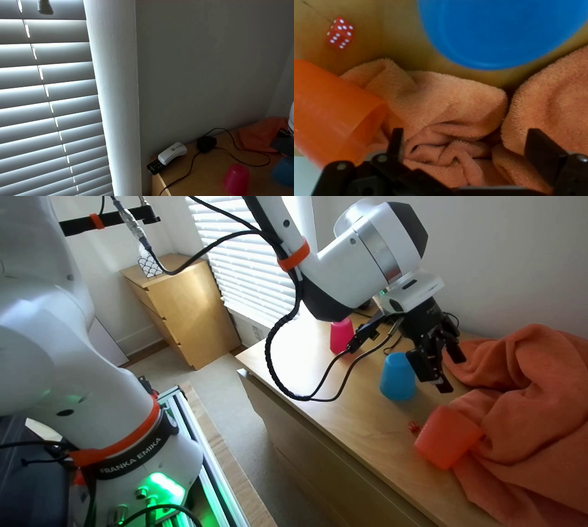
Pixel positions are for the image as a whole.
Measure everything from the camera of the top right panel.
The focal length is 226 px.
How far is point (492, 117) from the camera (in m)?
0.24
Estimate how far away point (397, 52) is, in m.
0.20
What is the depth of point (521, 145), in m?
0.21
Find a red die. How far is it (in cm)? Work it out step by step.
Location: (339, 32)
Edges: (331, 45), (348, 22)
Size in the image = √((348 − 331)² + (45 − 22)²) = 29 px
Actual size ≈ 2.1 cm
Depth = focal length × actual size / size in the image = 226 × 2.1 / 29 = 16.4 cm
